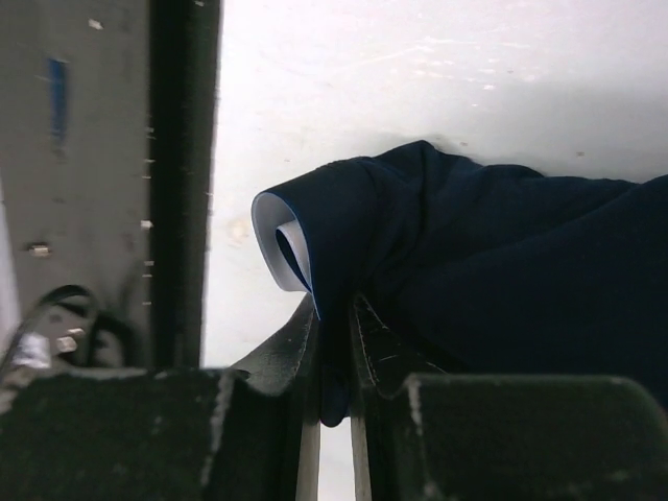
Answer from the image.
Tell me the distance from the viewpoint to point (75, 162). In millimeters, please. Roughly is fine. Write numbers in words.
two hundred six millimetres
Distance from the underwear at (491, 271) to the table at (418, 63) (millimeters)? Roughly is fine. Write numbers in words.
seventy-one millimetres
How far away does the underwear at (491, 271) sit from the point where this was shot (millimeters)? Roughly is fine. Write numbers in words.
one hundred twenty-four millimetres
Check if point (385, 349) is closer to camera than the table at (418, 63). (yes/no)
yes
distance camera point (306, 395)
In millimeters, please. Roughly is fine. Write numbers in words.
seventy-seven millimetres
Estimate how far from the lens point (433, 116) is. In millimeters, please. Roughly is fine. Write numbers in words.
one hundred thirty-four millimetres
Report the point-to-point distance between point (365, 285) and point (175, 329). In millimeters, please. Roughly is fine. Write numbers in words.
one hundred fifty-four millimetres
